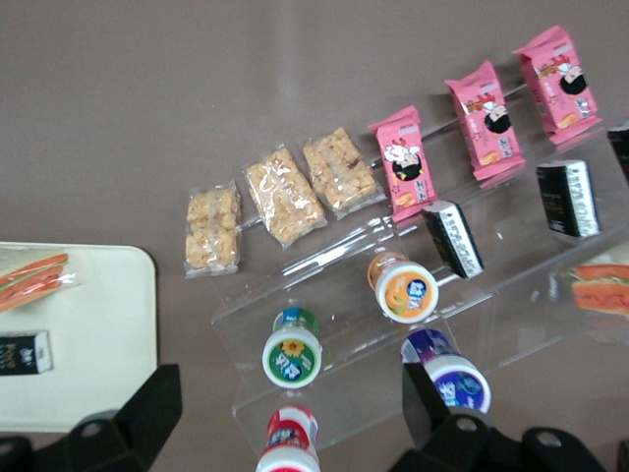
Query: How much further away from here is point (563,417) than point (419,444)? In centimeters, please. No need to be exact. Return JSON.
Result: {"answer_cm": 42}
Query: How far away from the viewer does point (159,304) sit? In centimeters, please. No need to be exact. Return JSON.
Result: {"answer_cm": 51}
Query: distance camera point (17,76)
In centimeters, please. No need to be exact. Return JSON.
Result: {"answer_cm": 48}
